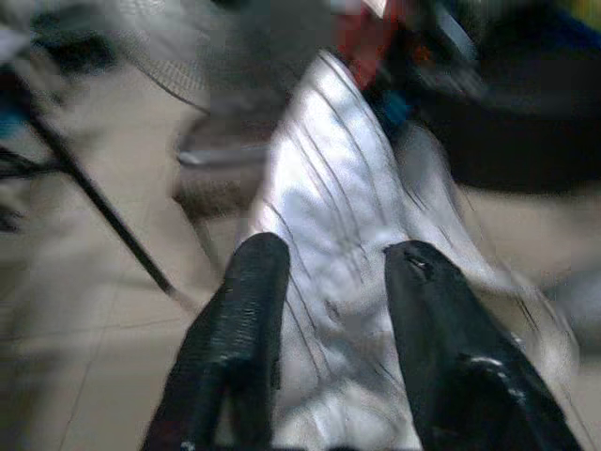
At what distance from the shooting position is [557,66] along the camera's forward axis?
887 millimetres

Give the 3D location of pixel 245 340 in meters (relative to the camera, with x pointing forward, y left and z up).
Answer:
(0.062, 0.009, -0.018)

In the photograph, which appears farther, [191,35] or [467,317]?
[191,35]

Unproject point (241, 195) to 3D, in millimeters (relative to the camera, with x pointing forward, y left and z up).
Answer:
(805, 131, 73)

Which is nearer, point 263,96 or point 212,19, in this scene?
point 212,19

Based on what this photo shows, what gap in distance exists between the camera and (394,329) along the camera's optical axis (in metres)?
0.087

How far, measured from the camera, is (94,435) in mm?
873

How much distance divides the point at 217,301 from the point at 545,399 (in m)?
0.059

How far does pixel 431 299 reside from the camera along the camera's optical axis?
0.073m

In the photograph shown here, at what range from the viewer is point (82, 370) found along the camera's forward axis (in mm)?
978

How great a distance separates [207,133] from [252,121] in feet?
0.361

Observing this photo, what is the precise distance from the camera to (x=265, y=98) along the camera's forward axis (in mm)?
926

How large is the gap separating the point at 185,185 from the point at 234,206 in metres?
0.111

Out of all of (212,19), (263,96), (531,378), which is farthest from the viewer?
(263,96)

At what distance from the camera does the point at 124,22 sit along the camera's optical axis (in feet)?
2.250

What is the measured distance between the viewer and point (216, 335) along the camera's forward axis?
0.062 metres

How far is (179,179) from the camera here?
814 mm

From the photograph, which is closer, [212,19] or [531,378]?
[531,378]

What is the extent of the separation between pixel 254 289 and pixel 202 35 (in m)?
0.737

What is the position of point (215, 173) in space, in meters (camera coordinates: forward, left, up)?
(0.803, 0.187, 0.121)

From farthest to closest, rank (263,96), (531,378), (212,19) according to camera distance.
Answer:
(263,96) → (212,19) → (531,378)

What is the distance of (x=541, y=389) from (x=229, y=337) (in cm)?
5.3

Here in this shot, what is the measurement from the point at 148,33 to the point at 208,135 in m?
0.250
